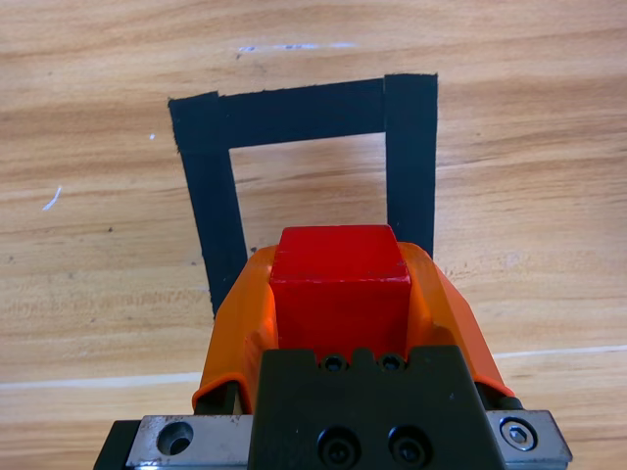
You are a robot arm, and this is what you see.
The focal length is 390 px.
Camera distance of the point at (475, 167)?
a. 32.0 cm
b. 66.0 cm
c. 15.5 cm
c
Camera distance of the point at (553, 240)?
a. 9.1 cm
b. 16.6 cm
b
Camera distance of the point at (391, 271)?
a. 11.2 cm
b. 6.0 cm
a
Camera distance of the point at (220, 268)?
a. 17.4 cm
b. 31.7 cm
a
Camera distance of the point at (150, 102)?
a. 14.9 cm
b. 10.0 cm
a
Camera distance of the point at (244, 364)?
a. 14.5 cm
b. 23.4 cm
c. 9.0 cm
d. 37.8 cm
c
